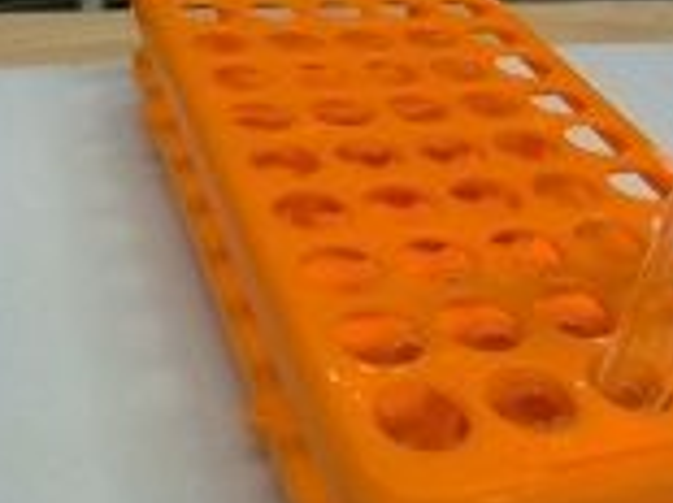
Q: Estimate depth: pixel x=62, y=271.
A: Approximately 26.9 centimeters
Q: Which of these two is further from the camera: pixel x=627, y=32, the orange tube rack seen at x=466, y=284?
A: Pixel x=627, y=32
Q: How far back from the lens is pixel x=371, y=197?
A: Approximately 23.4 centimeters
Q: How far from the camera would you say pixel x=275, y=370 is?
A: Approximately 20.7 centimeters
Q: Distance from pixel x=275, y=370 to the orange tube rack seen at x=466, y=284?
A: Approximately 4.6 centimeters
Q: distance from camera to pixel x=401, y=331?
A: Approximately 19.0 centimeters
